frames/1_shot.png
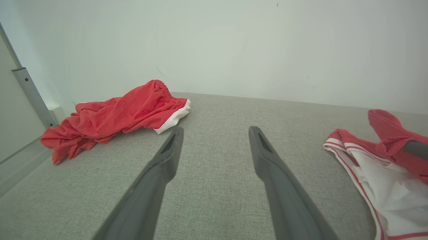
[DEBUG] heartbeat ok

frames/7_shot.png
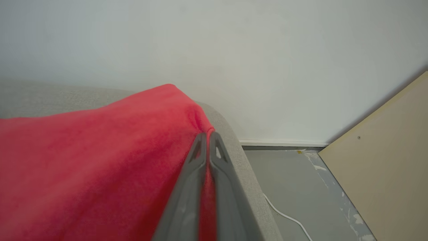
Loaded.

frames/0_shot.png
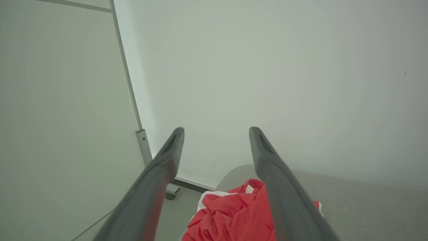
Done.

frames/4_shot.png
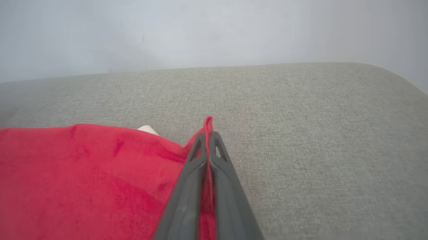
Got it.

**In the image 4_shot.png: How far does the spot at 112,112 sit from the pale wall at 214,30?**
Around 28.2 cm.

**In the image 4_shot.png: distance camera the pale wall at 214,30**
Around 35.0 cm.

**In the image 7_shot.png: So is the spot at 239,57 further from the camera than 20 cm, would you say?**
Yes.

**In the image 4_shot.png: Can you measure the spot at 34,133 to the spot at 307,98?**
Around 30.0 cm.

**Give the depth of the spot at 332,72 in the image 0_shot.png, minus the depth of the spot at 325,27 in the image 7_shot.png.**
12.2 cm.

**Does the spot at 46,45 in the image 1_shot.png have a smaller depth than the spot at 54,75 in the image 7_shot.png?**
No.

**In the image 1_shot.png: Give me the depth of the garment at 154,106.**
Around 30.4 cm.

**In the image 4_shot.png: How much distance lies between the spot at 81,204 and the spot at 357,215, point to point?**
Around 19.5 cm.

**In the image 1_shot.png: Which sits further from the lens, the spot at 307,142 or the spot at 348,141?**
The spot at 307,142.

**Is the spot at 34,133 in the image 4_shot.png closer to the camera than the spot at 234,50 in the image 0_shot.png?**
Yes.

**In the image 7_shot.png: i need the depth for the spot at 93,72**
Around 29.9 cm.

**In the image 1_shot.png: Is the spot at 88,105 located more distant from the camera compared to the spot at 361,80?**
No.

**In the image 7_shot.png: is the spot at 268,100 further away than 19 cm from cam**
Yes.

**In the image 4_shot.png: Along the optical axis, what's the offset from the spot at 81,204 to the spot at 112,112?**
Around 7.0 cm.

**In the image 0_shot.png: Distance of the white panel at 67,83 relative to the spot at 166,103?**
Around 38.2 cm.

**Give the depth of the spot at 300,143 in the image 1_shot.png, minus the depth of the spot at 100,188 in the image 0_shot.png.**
-40.6 cm.

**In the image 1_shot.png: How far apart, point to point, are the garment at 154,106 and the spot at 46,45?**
Around 73.6 cm.

